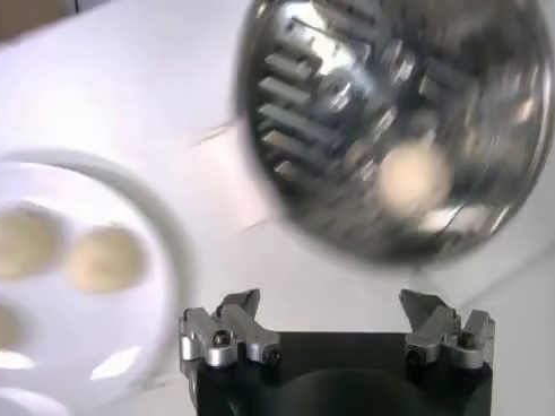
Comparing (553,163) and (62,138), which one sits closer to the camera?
(62,138)

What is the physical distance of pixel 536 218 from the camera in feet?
1.87

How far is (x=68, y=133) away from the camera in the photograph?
0.48 metres

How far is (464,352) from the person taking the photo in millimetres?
139

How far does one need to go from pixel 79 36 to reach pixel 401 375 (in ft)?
1.69

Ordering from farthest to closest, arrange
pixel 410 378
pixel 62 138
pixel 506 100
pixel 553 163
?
pixel 553 163 > pixel 62 138 > pixel 506 100 > pixel 410 378

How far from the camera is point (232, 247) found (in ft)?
1.68

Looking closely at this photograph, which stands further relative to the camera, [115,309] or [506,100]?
[115,309]

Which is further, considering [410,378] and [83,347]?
[83,347]

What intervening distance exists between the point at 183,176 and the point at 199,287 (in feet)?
0.49

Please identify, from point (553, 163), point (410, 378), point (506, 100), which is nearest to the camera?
point (410, 378)

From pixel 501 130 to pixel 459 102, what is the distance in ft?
0.19

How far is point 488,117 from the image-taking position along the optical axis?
38.9 centimetres

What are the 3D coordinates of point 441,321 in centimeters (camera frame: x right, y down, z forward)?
(7.5, 5.2, 16.2)

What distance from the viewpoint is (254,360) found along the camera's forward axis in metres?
0.14

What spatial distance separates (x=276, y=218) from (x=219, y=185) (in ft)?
0.29

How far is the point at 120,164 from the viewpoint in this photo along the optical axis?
0.49 metres

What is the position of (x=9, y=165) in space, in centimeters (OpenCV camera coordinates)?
(-31.7, -5.0, 47.1)

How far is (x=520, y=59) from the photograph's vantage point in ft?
1.20

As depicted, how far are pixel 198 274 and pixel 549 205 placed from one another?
1.867 feet

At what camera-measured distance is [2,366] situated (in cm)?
48.1

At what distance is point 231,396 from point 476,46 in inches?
16.51

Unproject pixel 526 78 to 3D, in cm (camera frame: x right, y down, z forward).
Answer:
(26.2, -13.7, 36.4)
